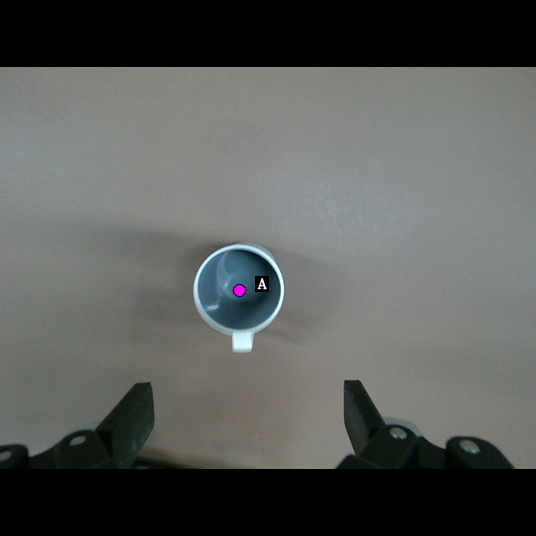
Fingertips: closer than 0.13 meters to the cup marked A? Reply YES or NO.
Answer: NO
